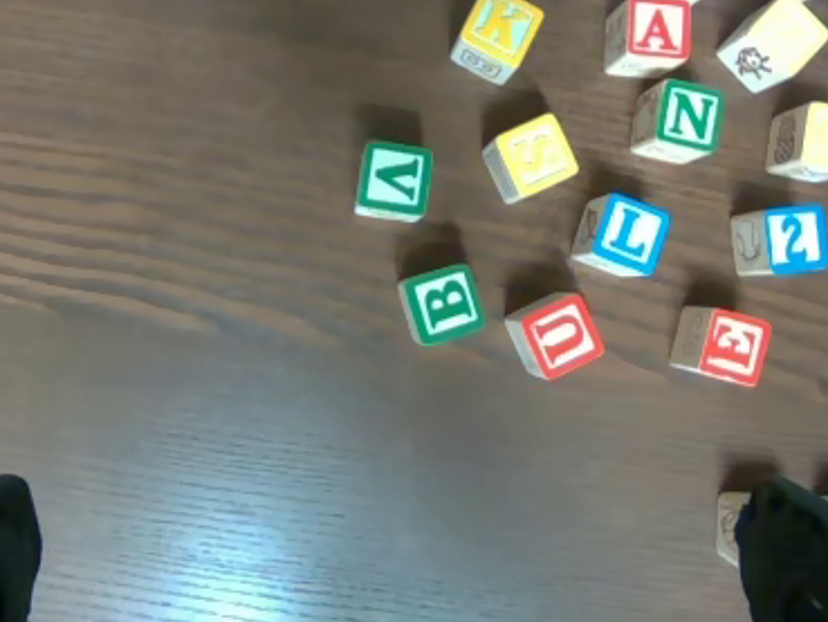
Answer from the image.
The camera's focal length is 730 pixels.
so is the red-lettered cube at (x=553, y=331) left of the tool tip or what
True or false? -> false
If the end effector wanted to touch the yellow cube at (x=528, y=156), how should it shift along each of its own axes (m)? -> 0.065 m right / 0.029 m down / 0.244 m forward
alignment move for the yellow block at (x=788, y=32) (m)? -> 0.191 m right / 0.019 m up
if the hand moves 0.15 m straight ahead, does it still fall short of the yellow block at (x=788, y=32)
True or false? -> true
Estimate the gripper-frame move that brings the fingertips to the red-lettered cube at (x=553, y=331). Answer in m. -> 0.076 m right / 0.098 m down / 0.207 m forward
